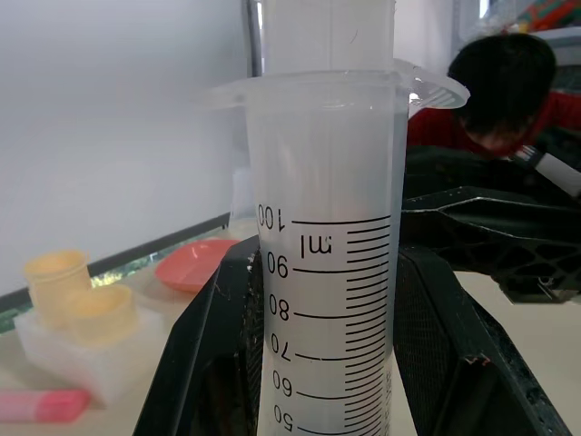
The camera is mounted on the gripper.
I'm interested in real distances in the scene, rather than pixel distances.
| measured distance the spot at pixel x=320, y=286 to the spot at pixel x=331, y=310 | 0.6 centimeters. |
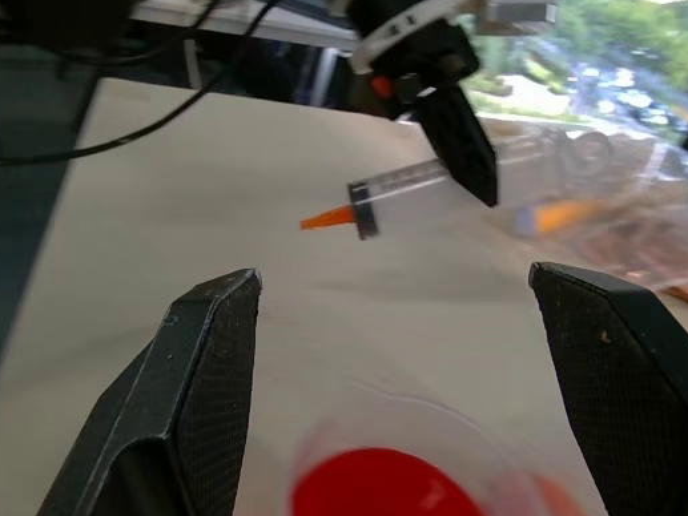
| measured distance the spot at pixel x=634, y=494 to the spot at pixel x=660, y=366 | 1.8 centimeters. |
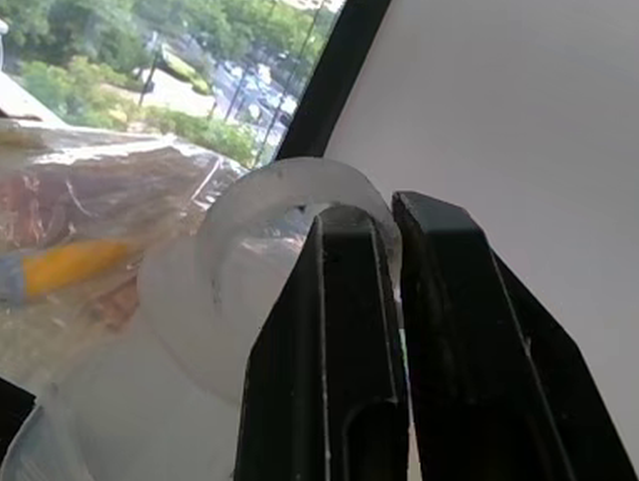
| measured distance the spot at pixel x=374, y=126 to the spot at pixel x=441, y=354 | 72.9 centimeters. |
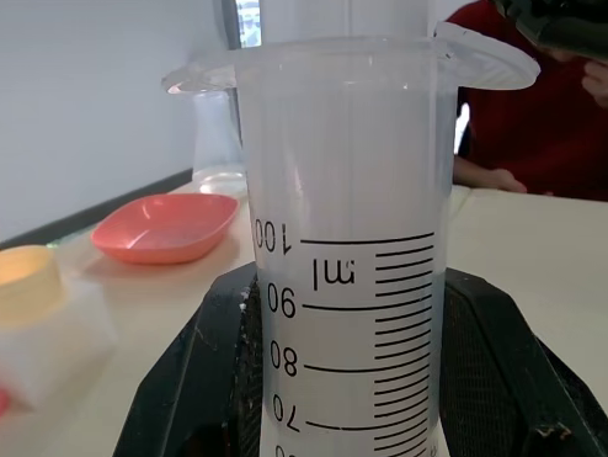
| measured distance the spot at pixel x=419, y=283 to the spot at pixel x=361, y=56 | 3.5 centimeters. |
